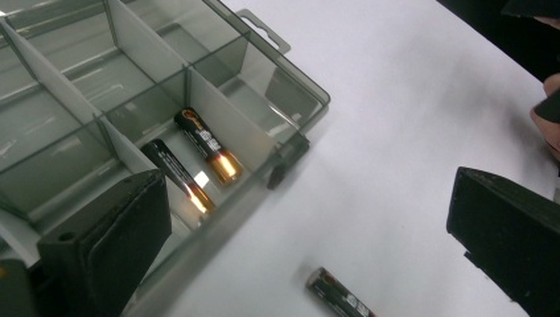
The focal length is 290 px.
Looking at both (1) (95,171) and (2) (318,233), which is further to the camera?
(2) (318,233)

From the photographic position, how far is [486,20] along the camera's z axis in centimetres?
39.1

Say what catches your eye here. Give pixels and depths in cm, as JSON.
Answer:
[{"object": "organiser box", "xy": [85, 79], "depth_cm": 16.7}]

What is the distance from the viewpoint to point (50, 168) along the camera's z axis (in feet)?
0.39

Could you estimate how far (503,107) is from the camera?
11.60 inches

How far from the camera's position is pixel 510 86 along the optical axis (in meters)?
0.32

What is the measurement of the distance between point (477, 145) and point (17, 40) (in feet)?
1.05

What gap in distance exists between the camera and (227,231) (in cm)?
15.6

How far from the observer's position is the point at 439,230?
20.2cm

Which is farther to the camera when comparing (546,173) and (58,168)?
(546,173)

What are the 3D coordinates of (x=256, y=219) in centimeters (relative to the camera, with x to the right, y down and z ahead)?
(-1.3, 3.5, 16.4)

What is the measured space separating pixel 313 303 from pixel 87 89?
6.94 inches

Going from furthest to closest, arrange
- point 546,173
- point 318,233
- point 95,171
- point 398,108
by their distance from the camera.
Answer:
point 546,173, point 398,108, point 318,233, point 95,171

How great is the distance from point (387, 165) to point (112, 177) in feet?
0.59

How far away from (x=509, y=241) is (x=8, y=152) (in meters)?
0.20

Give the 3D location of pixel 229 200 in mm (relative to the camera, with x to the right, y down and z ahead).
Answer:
(-22, 18, 122)

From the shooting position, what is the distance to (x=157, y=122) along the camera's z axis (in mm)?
160

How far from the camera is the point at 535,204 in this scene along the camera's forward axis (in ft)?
0.22
